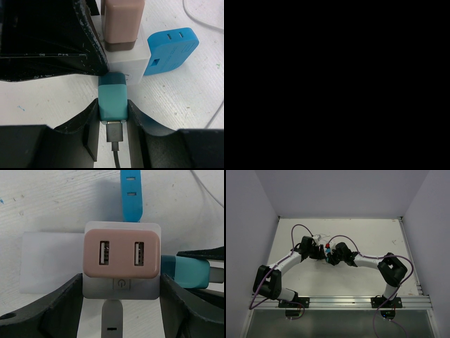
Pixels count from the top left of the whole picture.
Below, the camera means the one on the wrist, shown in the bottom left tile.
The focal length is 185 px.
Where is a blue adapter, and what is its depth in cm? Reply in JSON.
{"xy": [131, 189], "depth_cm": 14.1}
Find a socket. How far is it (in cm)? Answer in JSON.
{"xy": [120, 289], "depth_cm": 12.3}
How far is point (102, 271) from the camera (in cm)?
9.2
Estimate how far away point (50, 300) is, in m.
0.092
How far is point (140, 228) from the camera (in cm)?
13.5
